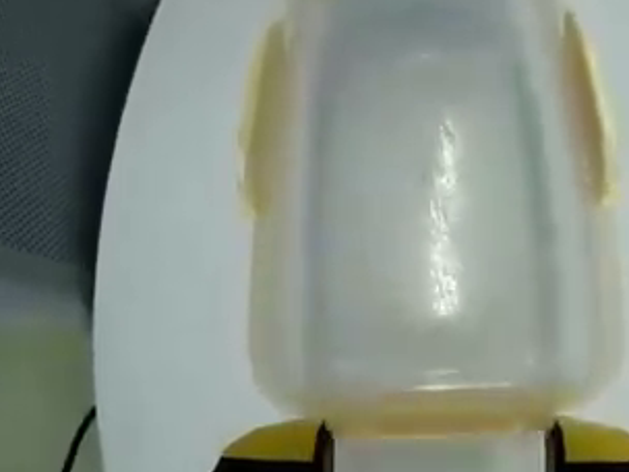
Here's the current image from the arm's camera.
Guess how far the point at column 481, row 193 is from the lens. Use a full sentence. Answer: The point at column 481, row 193 sits 17.8 centimetres from the camera.
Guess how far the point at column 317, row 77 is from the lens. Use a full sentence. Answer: The point at column 317, row 77 sits 21.5 centimetres from the camera.
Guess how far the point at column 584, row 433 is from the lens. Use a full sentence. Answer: The point at column 584, row 433 sits 8.2 centimetres from the camera.
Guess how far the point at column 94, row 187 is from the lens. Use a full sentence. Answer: The point at column 94, row 187 sits 28.1 centimetres from the camera.
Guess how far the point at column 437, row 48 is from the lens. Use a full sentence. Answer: The point at column 437, row 48 sits 20.0 centimetres from the camera.
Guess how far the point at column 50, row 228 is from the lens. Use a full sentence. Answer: The point at column 50, row 228 sits 24.7 centimetres from the camera.
